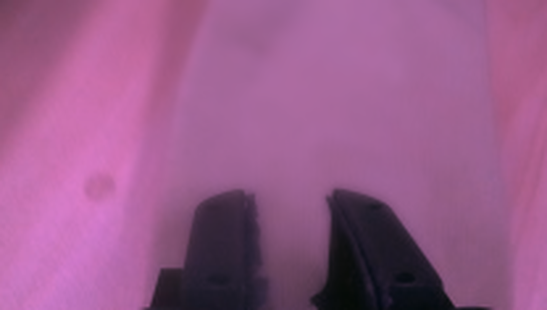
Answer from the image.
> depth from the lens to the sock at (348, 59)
0.138 m
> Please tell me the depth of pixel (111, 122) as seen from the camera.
0.125 m
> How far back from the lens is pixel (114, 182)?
0.118 m
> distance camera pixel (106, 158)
0.120 m
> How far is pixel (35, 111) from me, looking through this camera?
0.122 m
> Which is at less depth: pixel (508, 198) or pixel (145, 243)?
pixel (145, 243)
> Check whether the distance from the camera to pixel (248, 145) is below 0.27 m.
yes
